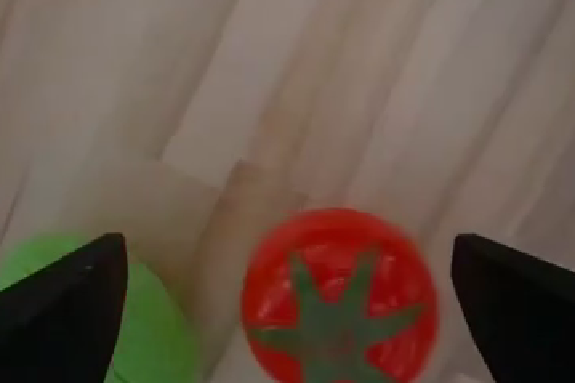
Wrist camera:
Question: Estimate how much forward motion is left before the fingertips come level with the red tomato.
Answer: 11 millimetres in the pointing direction.

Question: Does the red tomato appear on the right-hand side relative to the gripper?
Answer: yes

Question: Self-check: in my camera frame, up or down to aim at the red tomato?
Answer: The answer is down.

